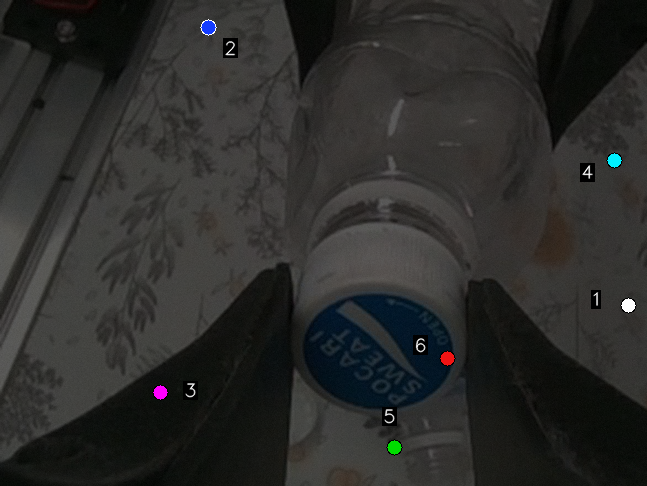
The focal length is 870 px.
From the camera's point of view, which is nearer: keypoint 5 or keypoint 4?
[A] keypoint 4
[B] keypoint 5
B

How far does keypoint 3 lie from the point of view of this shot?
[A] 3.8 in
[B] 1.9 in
A

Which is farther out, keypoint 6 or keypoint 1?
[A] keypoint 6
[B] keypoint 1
B

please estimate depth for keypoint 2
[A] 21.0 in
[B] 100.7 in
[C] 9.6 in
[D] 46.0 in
A

